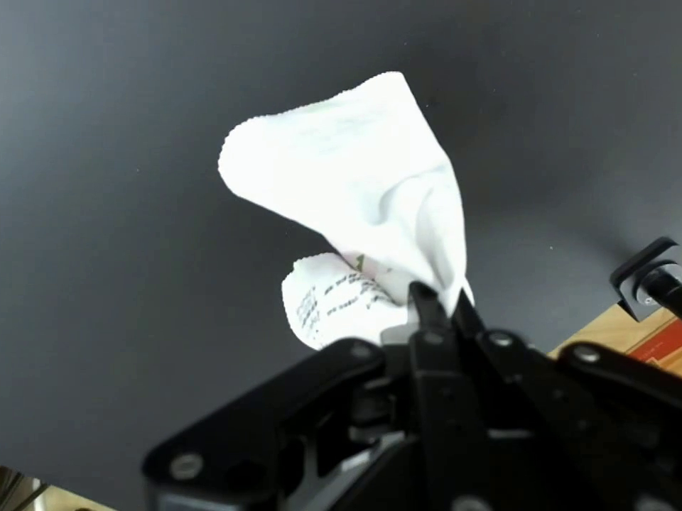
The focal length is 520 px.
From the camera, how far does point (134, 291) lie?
18.16 inches

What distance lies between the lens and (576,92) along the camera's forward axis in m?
0.454

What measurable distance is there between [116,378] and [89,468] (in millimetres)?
131

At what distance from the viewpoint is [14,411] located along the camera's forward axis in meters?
0.500

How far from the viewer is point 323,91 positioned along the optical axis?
40.9 centimetres

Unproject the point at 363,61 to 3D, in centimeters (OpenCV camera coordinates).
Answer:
(1.7, -15.0, 40.4)

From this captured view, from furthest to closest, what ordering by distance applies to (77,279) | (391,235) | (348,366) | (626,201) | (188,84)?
(626,201)
(77,279)
(188,84)
(391,235)
(348,366)

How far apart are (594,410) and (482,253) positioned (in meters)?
0.440

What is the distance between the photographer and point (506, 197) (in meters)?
0.493

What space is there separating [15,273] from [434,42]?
1.266 ft

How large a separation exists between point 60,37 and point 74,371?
297mm

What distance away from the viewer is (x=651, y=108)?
0.479 m

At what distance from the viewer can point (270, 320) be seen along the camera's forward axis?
0.507m

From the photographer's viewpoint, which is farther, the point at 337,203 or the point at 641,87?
the point at 641,87

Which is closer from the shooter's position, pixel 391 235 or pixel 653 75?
pixel 391 235

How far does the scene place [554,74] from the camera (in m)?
0.442

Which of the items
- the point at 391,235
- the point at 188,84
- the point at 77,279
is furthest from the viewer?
the point at 77,279

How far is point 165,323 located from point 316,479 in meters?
0.409

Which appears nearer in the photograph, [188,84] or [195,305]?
[188,84]

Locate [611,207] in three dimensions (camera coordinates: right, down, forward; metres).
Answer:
(0.275, -0.049, 0.528)

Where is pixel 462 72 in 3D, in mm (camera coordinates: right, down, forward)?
(99, -149, 424)

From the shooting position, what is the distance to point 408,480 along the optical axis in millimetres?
84

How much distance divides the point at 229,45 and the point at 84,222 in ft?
0.599
